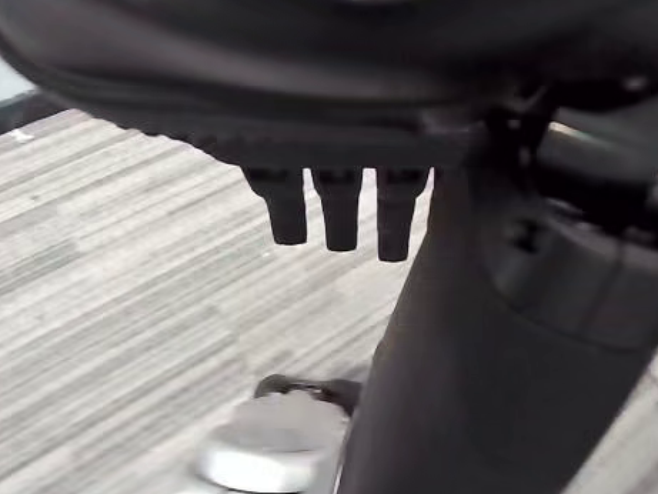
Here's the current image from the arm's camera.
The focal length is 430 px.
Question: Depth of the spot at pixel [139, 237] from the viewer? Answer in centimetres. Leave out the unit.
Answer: 70.8

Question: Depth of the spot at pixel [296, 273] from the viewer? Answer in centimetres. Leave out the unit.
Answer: 67.9

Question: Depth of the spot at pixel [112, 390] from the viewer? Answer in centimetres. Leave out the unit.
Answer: 60.3

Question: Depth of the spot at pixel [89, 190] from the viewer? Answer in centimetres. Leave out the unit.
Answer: 75.0

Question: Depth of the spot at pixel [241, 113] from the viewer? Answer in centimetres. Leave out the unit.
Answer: 6.5

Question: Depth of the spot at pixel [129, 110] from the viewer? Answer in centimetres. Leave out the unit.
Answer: 6.6

